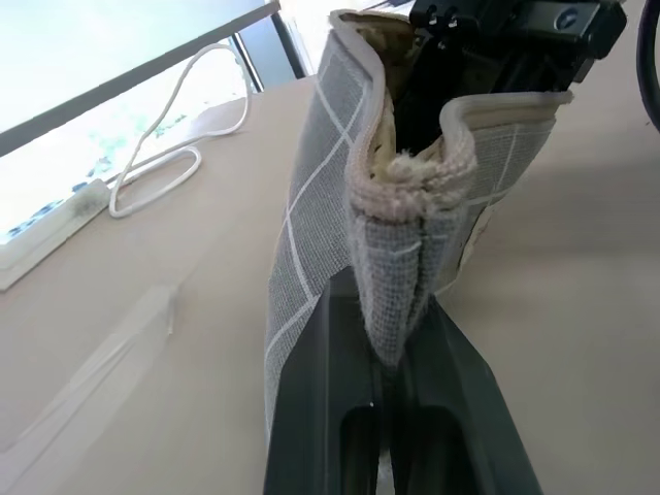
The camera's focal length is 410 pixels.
- farther target (the point at x=620, y=255, the point at x=396, y=395): point at x=620, y=255
- the point at x=138, y=387 depth (millimetres): 202
- the point at x=560, y=459 depth estimate (millimetres): 107
- sensor-to-point at x=493, y=83 distance (millimetres): 130
- the point at x=105, y=461 range from camera (millimetres): 171
- the point at x=101, y=190 depth (from camera) (millimetres): 489
